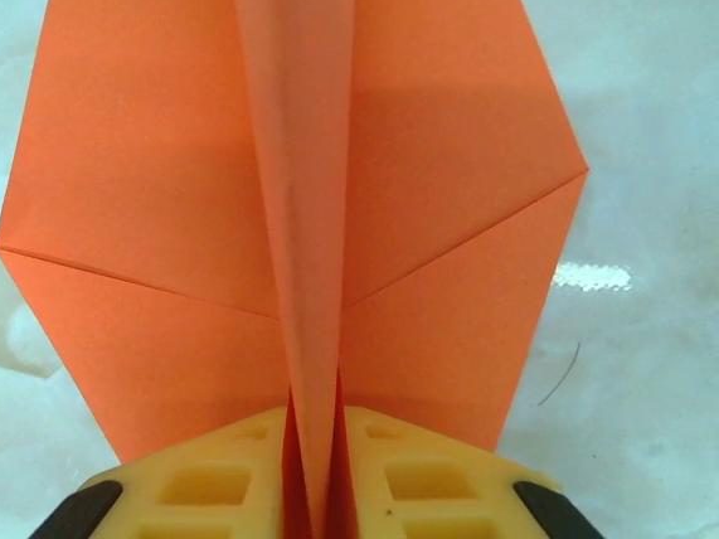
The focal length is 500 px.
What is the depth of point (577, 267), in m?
0.092
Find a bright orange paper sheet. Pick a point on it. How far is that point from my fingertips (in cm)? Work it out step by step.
Where the fingertips would meet: at (319, 429), depth ≈ 9.3 cm
Bright orange paper sheet: at (300, 166), depth ≈ 9.1 cm
Ahead = object depth - fingertip depth = 9.1 - 9.3 = -0.2 cm
Right of the fingertips ≈ -0.4 cm
Down from the fingertips ≈ -4.9 cm
Total distance = √(ahead² + right² + down²) = √((-0.2)² + (-0.4)² + (-4.9)²) = 4.9 cm
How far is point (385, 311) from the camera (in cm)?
9.0
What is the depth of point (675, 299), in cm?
9.1
